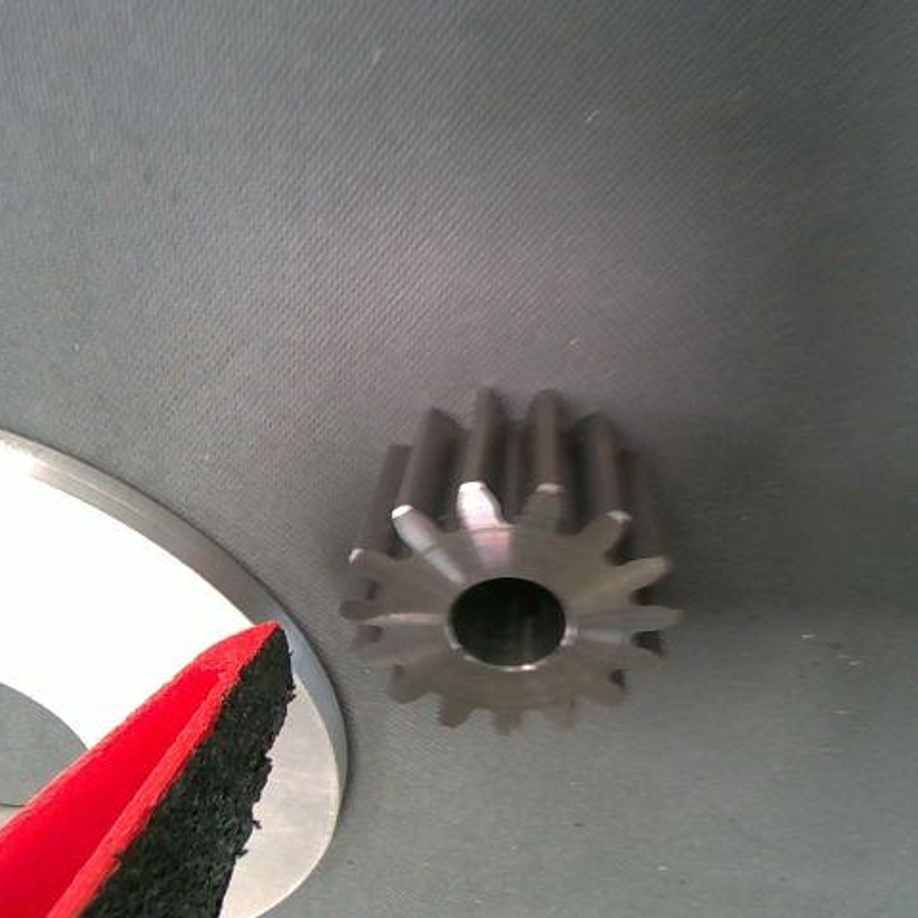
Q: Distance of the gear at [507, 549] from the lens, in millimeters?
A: Looks like 84 millimeters.
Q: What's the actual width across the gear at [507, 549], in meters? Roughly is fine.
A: I'd say 0.04 meters.
